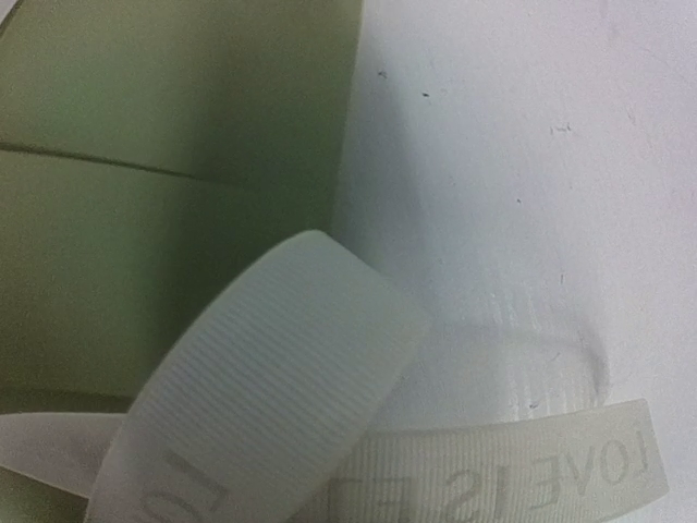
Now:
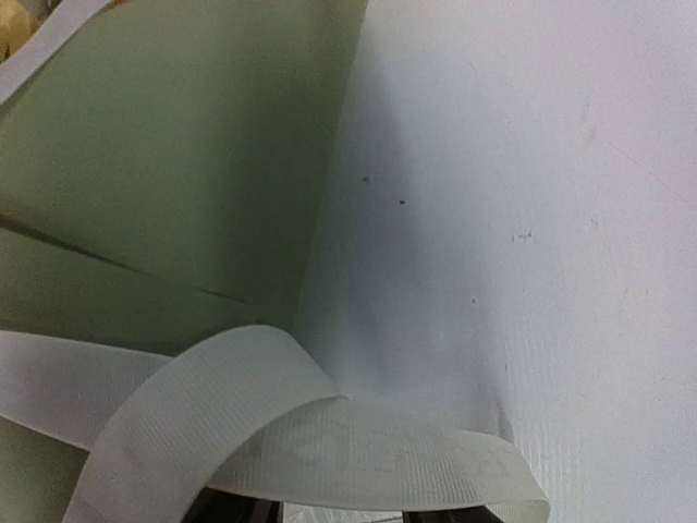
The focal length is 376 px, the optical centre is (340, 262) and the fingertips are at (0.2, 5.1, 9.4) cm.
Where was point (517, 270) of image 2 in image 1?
[561, 165]
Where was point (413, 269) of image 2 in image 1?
[447, 168]
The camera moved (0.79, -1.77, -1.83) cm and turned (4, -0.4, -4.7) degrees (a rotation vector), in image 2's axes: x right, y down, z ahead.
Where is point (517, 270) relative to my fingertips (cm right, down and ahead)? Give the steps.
In image 1: (561, 165)
Lens distortion: too large to triangulate
Estimated depth ≈ 10.8 cm
Right of the camera ≈ 5.5 cm
Down from the camera ≈ 0.3 cm
From the fingertips = (right, down, depth) - fingertips = (5.5, 0.3, 10.8) - (0.2, 5.1, 9.4) = (5.3, -4.8, 1.4) cm
Between the fingers? no
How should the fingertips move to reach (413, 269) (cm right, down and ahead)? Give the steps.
In image 1: (447, 168)
Lens distortion: small
Without the rotation = (447, 168) rotated by (-4, 0.4, 4.7) degrees = (455, 204)
Shift in y = 204 - 269 = -65 px
Pixels from centre = 204 - 262 = -58 px
Depth = (focal length × move down - pixels from centre × move ahead) / shift = (376 × (-1.77) - (-58) × (-1.83)) / (-65) = (-665.52 - 106.14) / (-65) = -771.66 / (-65) = 11.9 cm
Right of the camera = (x - centre x) × depth / focal length = (413 - 340) × 11.9 / 376 = 2.3 cm
Down from the camera = (y - centre y) × depth / focal length = (269 - 262) × 11.9 / 376 = 0.2 cm
From the fingertips = (right, down, depth) - fingertips = (2.3, 0.2, 11.9) - (0.2, 5.1, 9.4) = (2.1, -4.9, 2.5) cm
Between the fingers? no
